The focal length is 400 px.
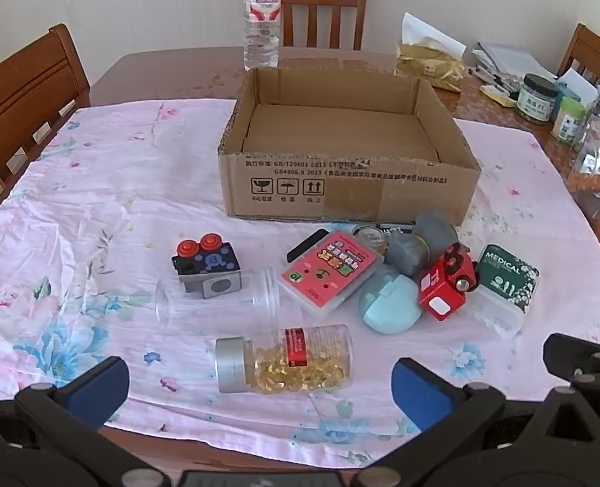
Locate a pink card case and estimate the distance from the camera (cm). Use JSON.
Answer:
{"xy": [329, 273], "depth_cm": 33.5}

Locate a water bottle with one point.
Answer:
[261,14]

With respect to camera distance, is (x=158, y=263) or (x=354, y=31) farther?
(x=354, y=31)

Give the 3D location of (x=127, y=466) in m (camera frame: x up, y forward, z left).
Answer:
(-0.039, 0.058, 0.030)

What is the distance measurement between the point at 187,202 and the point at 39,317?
0.193 m

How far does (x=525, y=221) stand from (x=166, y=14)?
1.409 meters

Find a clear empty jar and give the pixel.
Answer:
(217,300)

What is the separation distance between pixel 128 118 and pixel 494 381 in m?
0.572

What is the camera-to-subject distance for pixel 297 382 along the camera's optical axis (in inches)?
10.08

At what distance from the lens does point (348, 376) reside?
26.4 centimetres

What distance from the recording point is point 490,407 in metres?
0.082

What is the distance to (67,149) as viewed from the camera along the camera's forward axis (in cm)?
48.9

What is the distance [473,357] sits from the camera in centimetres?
30.4

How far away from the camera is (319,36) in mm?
1318

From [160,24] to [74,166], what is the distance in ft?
3.747

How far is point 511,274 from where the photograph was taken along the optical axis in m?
0.316

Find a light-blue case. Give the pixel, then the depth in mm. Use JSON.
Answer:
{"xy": [390, 305], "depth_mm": 313}

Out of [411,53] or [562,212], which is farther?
[411,53]

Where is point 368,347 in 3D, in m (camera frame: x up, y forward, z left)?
(-0.081, 0.308, -0.055)

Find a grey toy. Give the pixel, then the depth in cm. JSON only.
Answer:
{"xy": [422, 241], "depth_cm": 34.3}

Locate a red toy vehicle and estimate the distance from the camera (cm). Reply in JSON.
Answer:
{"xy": [450, 284], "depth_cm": 29.8}

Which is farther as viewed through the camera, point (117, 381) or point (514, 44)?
point (514, 44)

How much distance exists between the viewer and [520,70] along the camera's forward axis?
1164 millimetres
